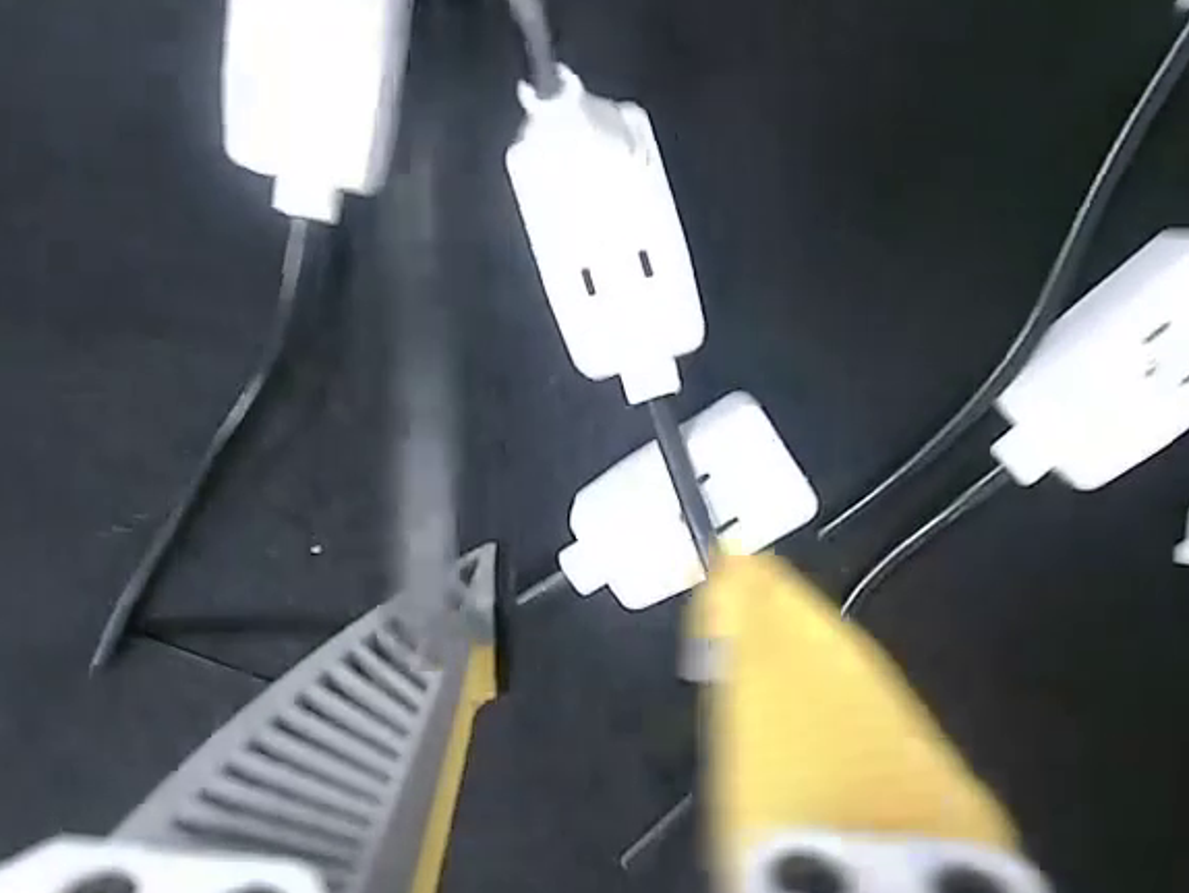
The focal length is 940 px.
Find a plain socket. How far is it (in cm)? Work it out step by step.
Position in the image: (313, 67)
Edge pixels: (223, 72), (401, 84)
Apparent span = √((401 - 223)² + (84 - 72)²) = 178 px
Physical span ≈ 3.7 cm
Depth = focal length × physical span / apparent span = 940 × 3.7 / 178 = 19.5 cm
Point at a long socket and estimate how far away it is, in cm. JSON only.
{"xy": [605, 255], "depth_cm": 18.7}
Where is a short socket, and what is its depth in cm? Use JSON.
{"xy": [703, 496], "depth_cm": 20.1}
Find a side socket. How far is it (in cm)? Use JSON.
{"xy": [1127, 369], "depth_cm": 19.0}
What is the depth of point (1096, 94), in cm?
19.7
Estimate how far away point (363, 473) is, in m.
0.231
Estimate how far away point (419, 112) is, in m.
0.208
